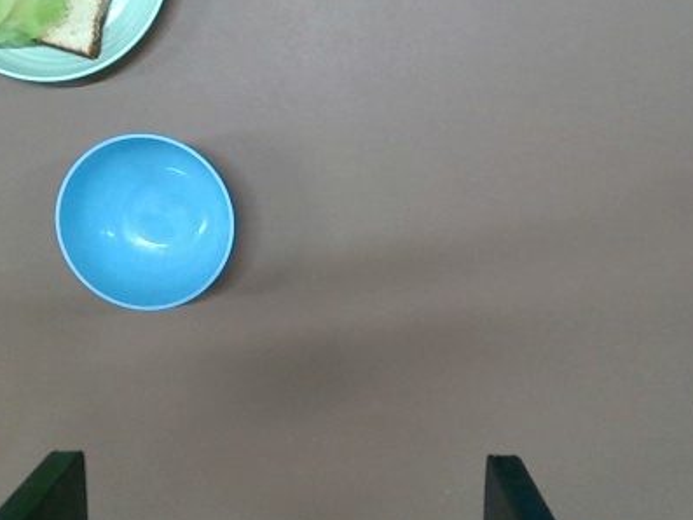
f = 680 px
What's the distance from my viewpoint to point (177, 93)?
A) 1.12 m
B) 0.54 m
B) 0.54 m
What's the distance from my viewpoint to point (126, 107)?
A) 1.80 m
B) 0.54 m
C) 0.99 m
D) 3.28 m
B) 0.54 m
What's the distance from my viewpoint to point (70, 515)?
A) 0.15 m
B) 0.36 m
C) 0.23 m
A) 0.15 m
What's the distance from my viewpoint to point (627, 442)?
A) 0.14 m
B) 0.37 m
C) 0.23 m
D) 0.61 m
D) 0.61 m
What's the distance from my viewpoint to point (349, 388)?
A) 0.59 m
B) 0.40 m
A) 0.59 m
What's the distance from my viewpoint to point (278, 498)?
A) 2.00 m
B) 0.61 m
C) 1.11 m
B) 0.61 m
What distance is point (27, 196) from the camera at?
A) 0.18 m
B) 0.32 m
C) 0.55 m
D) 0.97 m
C) 0.55 m
